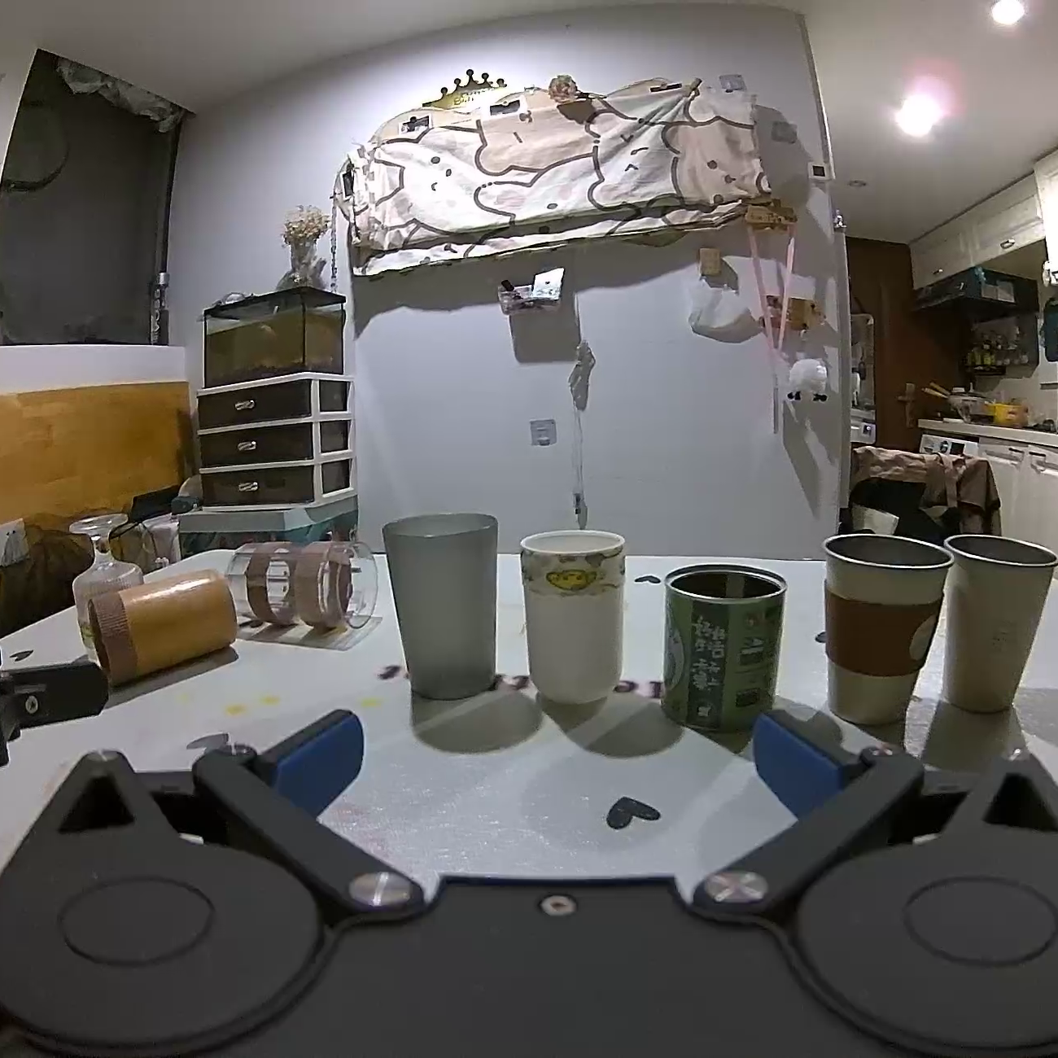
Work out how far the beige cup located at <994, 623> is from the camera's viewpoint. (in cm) 29.3 centimeters
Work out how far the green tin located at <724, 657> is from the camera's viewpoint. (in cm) 32.2 centimeters
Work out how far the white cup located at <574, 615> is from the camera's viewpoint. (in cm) 34.9 centimeters
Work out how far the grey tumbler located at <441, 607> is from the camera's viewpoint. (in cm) 36.9 centimeters
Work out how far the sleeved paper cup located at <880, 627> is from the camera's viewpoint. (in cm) 30.1 centimeters
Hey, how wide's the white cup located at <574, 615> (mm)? 59 millimeters
